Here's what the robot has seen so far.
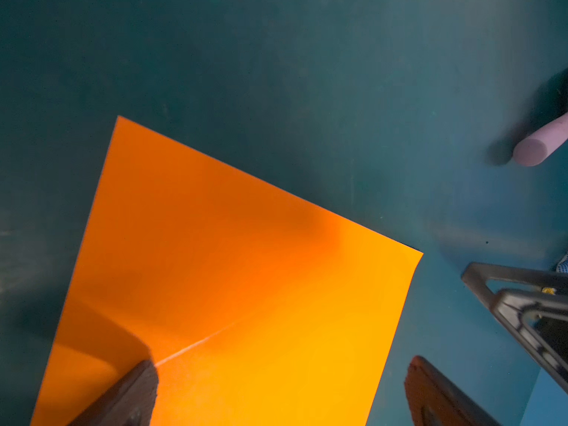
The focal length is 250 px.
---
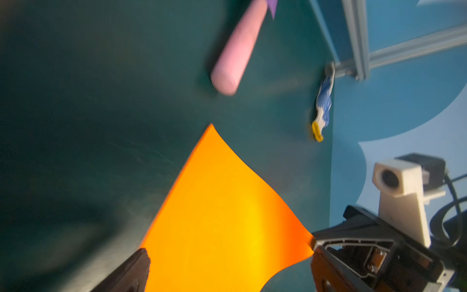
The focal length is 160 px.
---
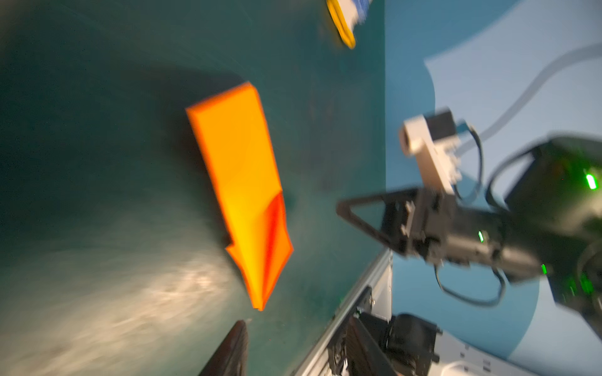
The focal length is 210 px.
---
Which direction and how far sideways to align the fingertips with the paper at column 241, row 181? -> 4.6 cm to the left
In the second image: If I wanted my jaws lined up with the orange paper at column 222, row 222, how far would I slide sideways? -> 0.8 cm to the left
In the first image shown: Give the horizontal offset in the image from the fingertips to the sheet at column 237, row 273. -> 1.8 cm to the left
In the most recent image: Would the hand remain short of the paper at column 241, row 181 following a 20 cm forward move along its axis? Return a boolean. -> false
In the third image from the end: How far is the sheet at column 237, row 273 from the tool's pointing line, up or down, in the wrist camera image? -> 2.0 cm up
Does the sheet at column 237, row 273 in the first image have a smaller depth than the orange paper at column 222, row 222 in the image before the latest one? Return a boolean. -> true
